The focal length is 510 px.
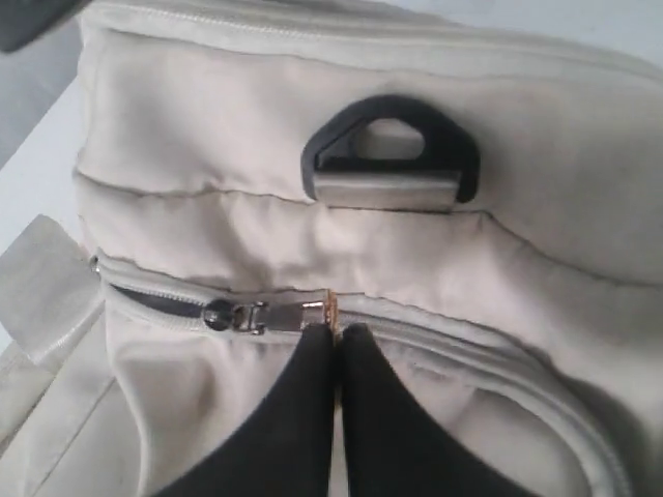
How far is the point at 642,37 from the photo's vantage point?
32.1 cm

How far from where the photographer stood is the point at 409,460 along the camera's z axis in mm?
66

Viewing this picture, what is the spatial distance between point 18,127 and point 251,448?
0.60m

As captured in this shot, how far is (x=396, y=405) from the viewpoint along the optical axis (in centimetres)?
8.2

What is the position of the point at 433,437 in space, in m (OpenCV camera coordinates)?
(0.015, 0.030, 0.073)

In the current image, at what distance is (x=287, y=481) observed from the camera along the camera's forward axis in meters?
0.06

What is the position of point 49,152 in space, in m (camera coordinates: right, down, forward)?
(-0.284, -0.074, 0.520)

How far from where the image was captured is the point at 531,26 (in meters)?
0.36

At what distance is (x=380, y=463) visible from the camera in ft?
0.22

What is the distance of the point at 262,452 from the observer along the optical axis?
0.225ft

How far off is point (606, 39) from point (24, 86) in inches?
21.76

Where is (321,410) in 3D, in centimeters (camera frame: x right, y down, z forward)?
(-0.1, 2.9, 8.1)

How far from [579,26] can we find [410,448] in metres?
0.36

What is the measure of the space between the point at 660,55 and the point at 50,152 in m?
0.53

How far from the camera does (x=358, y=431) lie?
76 mm

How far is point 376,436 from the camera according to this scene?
2.87 inches
